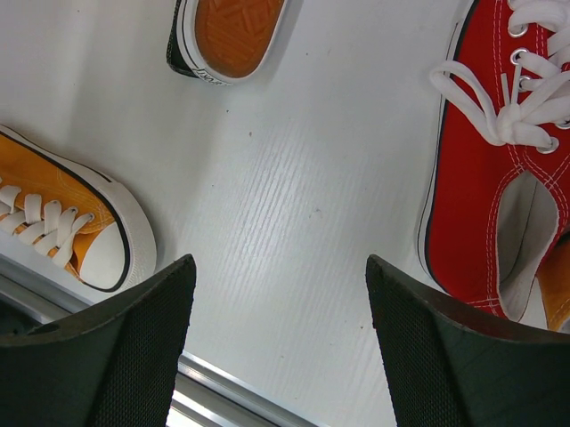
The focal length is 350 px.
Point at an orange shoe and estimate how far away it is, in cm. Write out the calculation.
Pixel: (64, 209)
Edge pixels: (46, 255), (92, 170)
Apparent size = sqrt((92 - 46)**2 + (255 - 170)**2) = 97 px
Real size ~ 8.3 cm
Depth = focal length * real size / apparent size = 350 * 8.3 / 97 = 29.9 cm
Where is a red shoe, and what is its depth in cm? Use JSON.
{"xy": [487, 147], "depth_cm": 20.3}
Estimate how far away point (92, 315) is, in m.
0.086
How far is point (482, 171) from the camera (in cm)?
20.3
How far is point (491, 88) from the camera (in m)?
0.206
